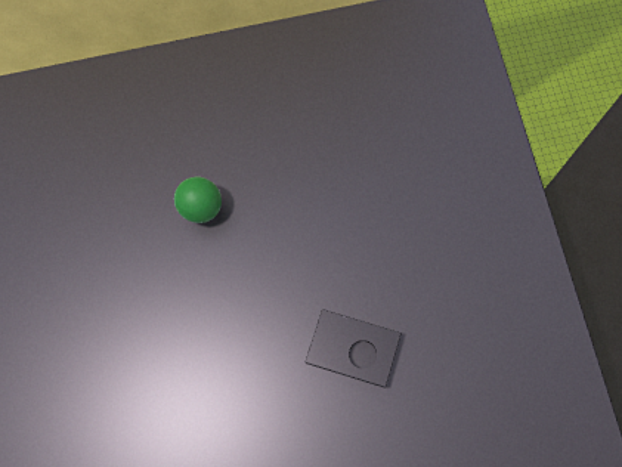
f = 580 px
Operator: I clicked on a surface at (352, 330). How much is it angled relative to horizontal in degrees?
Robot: 0
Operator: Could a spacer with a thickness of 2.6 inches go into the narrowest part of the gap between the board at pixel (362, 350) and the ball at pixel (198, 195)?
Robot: Yep.
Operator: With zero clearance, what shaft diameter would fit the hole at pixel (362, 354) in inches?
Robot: 0.9
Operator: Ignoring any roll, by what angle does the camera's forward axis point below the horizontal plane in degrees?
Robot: 72
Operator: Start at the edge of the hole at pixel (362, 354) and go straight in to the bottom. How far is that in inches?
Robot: 0.3
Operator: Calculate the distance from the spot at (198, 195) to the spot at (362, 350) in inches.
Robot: 7.4
